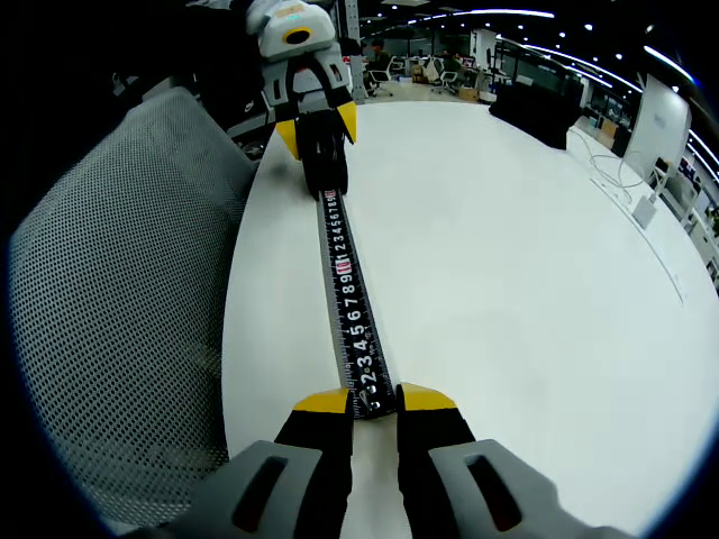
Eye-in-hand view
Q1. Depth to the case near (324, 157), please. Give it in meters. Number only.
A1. 0.209

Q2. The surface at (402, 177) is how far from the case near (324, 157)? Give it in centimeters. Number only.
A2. 9.7

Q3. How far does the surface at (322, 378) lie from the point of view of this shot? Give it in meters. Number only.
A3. 0.136

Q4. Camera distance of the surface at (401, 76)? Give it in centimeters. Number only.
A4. 342.9

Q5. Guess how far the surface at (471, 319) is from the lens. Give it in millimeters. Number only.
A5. 152

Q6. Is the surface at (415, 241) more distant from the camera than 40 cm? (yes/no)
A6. No

